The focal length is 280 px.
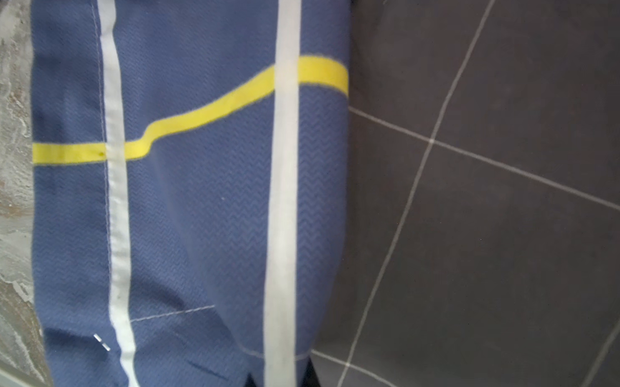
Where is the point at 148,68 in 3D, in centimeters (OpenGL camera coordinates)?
(-7.2, 5.2, -12.0)

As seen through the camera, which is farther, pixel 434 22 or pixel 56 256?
pixel 56 256

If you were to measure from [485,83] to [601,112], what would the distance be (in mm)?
37

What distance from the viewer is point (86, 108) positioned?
0.453 feet

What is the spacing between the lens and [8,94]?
0.507ft

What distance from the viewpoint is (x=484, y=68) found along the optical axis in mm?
104

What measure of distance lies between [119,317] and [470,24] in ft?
0.652

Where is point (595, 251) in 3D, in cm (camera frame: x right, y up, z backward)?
(9.7, -1.9, -10.3)

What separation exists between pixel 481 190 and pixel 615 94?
4.9 centimetres

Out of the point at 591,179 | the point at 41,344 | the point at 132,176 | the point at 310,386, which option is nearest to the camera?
the point at 310,386

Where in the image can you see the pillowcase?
[204,211]

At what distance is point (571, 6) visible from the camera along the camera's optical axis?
10.1cm

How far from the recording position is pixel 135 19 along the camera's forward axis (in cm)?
12.3

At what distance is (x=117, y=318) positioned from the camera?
5.54 inches

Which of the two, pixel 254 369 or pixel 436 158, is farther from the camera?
pixel 436 158

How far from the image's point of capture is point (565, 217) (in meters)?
0.103

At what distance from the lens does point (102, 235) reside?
0.457 feet

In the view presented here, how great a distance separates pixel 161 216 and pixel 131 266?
3.7 cm
